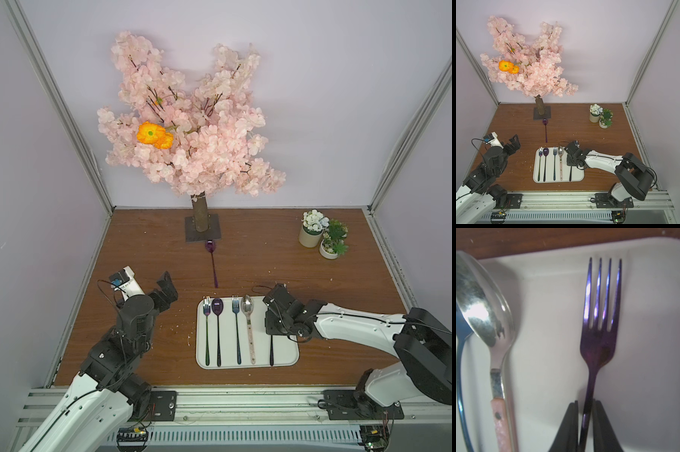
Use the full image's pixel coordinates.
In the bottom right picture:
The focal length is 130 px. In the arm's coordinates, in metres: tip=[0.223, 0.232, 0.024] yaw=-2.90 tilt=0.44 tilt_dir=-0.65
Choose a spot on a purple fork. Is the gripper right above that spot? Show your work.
Purple fork: pixel (599, 341)
Going straight down, the gripper lands at: (582, 406)
Offset right in the picture ≈ 0.011 m
Offset up in the picture ≈ 0.047 m
Picture right, in the arm's axes = (cos(yaw), sin(yaw)) = (cos(-2.90), sin(-2.90)) = (-0.971, -0.239)
Picture up, in the arm's axes = (-sin(yaw), cos(yaw)) = (0.239, -0.971)
Move = offset right × picture right + offset up × picture up = 0.011 × (-0.971, -0.239) + 0.047 × (0.239, -0.971) = (0.001, -0.048) m
Target = tip + move = (0.223, 0.232) + (0.001, -0.048) = (0.224, 0.184) m
Distance to move = √(0.001² + (-0.048)²) = 0.048 m
Lined up (within 0.02 m)? 0.048 ≥ 0.02, so no
